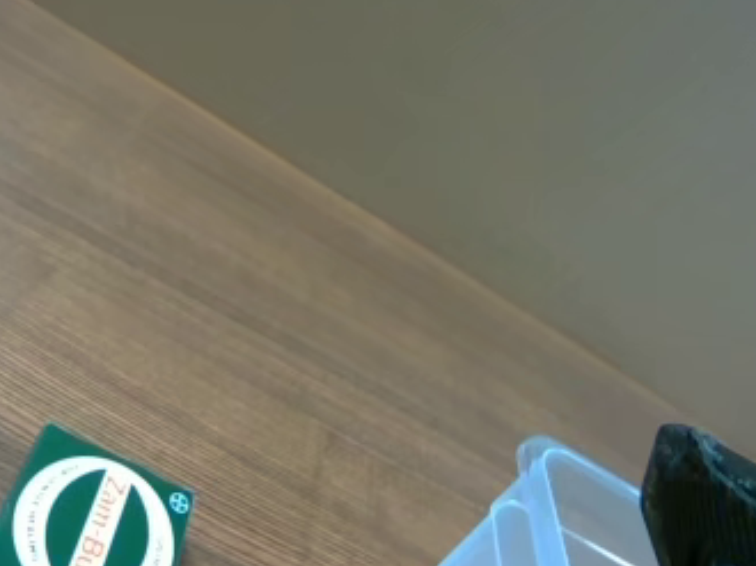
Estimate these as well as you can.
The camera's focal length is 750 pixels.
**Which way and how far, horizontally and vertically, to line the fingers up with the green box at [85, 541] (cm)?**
left: 6.5 cm / down: 12.8 cm

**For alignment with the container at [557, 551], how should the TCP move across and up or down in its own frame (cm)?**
right: 8.7 cm / down: 13.8 cm

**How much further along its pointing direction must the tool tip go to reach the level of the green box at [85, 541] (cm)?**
9.1 cm

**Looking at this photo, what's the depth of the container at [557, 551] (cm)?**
24.2 cm

